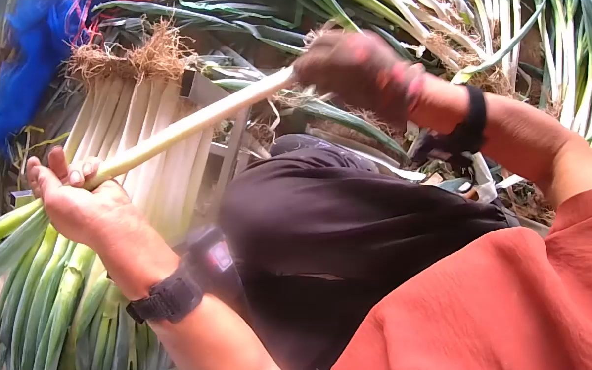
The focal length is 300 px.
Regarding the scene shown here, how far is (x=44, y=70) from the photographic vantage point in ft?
2.206

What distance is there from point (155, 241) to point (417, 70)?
0.288 metres

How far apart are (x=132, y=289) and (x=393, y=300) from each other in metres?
0.220

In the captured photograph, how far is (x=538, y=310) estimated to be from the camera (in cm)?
14.7

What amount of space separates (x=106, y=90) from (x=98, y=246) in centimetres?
33.7

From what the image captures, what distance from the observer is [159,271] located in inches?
8.54

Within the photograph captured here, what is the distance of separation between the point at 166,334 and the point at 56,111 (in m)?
0.953

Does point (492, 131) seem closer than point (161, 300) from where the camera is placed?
No

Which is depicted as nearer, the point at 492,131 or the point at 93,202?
the point at 93,202

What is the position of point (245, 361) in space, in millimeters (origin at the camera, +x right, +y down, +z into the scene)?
(-41, 156, 232)

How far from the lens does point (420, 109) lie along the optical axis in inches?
10.38

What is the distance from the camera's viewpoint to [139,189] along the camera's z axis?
369 millimetres

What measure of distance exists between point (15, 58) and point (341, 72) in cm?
121.4

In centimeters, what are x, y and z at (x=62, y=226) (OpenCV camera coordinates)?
(-18.9, 3.4, 19.1)

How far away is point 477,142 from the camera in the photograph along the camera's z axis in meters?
0.262

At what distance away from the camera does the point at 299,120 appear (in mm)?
680

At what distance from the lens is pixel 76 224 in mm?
189

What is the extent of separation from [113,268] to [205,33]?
692 millimetres

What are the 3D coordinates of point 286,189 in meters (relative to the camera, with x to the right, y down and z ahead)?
(-0.009, 0.004, 0.273)

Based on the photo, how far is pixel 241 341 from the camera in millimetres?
241
